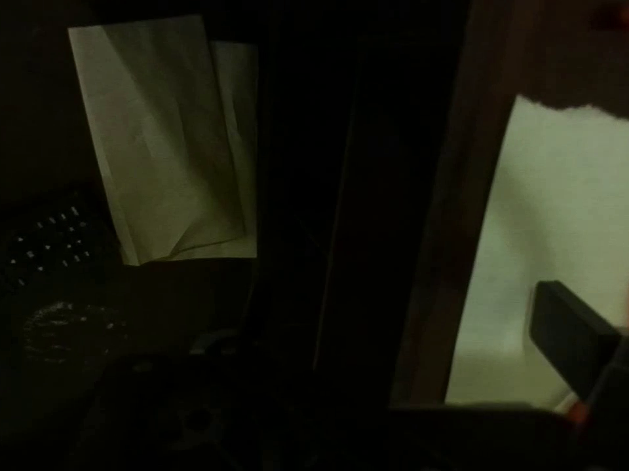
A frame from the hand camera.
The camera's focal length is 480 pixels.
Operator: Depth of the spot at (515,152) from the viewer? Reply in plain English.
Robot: 147 mm.
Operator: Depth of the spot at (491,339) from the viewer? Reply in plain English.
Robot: 174 mm.
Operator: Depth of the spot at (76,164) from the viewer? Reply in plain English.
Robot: 341 mm.
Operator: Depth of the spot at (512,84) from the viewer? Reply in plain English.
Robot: 139 mm.
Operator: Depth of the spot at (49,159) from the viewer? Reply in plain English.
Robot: 335 mm.
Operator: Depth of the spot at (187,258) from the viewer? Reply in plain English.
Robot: 386 mm.
